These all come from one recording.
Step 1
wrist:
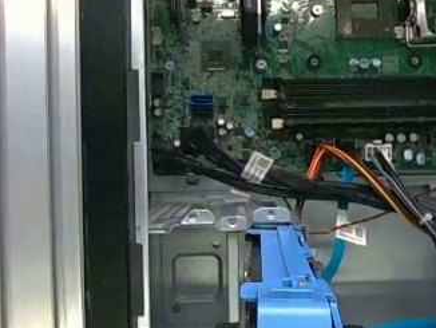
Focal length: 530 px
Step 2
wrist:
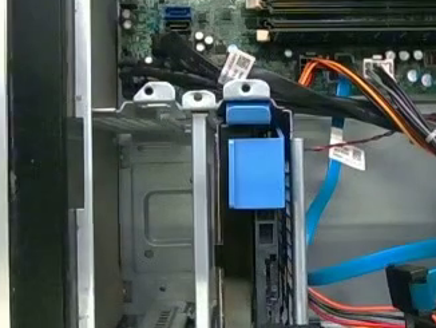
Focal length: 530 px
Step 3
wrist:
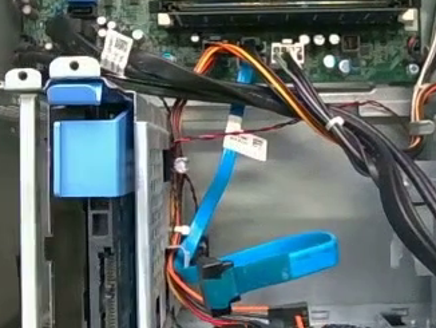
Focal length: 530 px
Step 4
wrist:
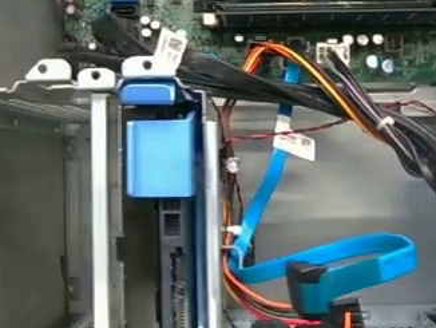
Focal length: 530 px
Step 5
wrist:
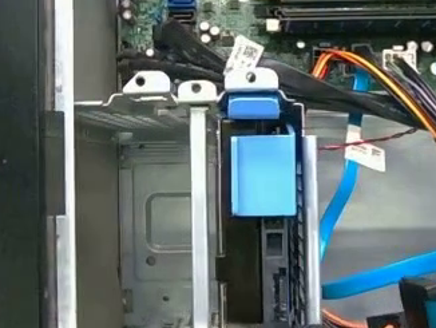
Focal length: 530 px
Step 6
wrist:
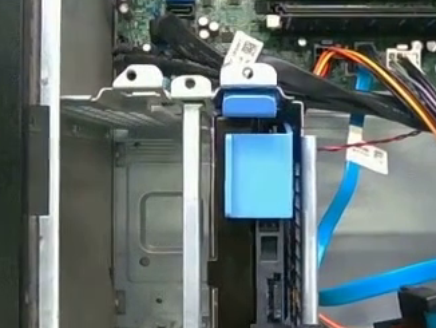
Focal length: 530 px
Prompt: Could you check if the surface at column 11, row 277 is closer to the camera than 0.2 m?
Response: yes

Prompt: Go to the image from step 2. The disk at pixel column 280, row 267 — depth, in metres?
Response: 0.206

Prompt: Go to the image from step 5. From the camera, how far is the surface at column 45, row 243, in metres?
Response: 0.163

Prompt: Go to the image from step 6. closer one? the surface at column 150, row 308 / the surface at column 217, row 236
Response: surface at column 217, row 236

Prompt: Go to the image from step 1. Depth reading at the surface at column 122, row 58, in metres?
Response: 0.230

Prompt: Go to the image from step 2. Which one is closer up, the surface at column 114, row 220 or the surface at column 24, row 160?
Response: surface at column 24, row 160

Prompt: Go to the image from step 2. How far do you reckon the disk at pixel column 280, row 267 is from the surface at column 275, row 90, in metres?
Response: 0.101

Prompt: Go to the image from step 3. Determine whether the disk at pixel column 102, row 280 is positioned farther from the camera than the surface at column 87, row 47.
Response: no

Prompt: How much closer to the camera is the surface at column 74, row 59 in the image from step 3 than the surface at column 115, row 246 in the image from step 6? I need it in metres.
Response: 0.137

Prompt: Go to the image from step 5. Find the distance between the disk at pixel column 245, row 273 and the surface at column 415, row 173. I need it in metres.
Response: 0.190

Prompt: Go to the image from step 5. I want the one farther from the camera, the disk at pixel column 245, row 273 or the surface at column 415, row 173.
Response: surface at column 415, row 173

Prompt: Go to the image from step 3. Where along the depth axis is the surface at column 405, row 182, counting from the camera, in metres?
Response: 0.244

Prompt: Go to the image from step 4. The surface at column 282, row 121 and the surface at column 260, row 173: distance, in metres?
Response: 0.065

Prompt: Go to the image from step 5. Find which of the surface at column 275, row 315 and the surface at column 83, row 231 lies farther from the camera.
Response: surface at column 83, row 231

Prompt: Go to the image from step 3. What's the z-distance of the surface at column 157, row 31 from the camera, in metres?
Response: 0.323

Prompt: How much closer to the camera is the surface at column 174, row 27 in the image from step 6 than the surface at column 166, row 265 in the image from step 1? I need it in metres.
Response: 0.149

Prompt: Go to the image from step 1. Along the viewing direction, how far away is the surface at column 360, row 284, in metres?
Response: 0.403

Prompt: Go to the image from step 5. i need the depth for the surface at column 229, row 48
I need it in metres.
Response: 0.311

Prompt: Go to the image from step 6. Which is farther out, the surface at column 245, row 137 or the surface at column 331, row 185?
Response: surface at column 331, row 185

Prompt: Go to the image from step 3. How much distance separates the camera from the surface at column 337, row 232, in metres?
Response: 0.338

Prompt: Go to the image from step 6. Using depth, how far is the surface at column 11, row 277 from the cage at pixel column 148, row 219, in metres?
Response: 0.172

